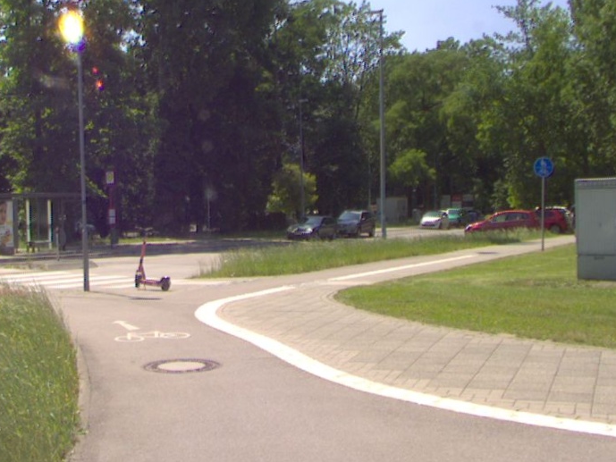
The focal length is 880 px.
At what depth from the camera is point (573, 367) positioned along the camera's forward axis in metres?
8.06

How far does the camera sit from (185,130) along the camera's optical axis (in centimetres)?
5121

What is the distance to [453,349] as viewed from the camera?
907 centimetres

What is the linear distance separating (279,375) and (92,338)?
10.8 ft

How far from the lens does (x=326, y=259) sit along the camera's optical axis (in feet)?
76.7

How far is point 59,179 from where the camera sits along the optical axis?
4270 centimetres

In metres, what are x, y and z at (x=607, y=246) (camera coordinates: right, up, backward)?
(4.79, -0.24, -15.71)

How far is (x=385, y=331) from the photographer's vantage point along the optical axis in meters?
10.3

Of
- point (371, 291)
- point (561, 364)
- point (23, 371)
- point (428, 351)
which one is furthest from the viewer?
point (371, 291)

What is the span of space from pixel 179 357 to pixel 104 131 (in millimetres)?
38659

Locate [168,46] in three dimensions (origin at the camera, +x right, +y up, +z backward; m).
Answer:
(-7.80, 9.94, -48.48)

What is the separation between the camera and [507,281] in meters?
16.6

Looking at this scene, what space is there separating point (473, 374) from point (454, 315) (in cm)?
366

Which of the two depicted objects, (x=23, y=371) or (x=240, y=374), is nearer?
(x=23, y=371)

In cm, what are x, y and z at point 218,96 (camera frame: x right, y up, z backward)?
(-597, 852, -5768)

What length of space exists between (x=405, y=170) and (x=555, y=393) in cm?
7618

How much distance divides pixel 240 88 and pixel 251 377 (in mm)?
53321

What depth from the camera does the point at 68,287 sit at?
18.9 meters

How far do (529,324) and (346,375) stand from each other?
3.45m

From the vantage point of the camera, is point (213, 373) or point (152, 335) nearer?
point (213, 373)

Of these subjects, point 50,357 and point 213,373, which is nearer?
point 50,357

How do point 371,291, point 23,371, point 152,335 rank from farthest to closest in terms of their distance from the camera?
point 371,291 → point 152,335 → point 23,371

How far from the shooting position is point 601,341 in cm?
940
